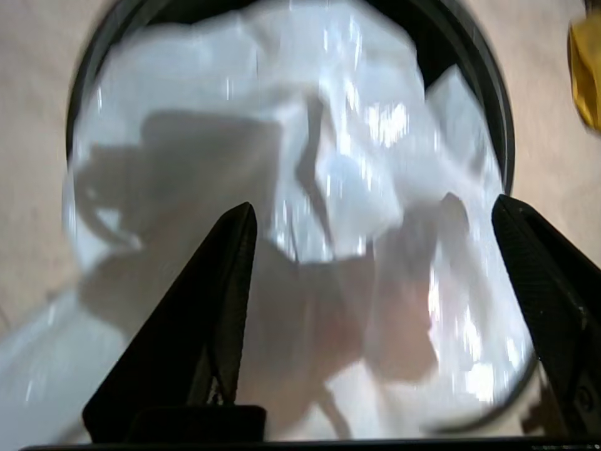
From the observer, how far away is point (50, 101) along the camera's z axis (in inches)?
17.33

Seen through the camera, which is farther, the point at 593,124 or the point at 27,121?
the point at 593,124

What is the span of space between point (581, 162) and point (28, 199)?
70.8cm

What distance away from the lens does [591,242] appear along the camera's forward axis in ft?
1.907

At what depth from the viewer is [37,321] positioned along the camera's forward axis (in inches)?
18.36

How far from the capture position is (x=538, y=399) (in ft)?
1.841

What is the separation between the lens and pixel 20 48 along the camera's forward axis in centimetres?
42.9

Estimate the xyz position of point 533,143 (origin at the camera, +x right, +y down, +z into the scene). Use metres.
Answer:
(0.329, -0.117, 0.553)

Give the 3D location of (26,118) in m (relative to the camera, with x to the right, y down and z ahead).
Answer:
(-0.274, -0.108, 0.438)

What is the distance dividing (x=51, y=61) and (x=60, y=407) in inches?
14.56

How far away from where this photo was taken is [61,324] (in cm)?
46.8

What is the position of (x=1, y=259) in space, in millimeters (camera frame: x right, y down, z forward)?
(-311, 35, 456)

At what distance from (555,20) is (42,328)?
0.759 m

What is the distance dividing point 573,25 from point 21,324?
780 mm

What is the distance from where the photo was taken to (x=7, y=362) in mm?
466

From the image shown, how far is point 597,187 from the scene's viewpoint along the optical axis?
1.891 ft

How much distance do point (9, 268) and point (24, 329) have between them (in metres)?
0.067

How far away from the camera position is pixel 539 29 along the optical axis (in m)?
0.546

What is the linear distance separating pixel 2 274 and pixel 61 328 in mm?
81
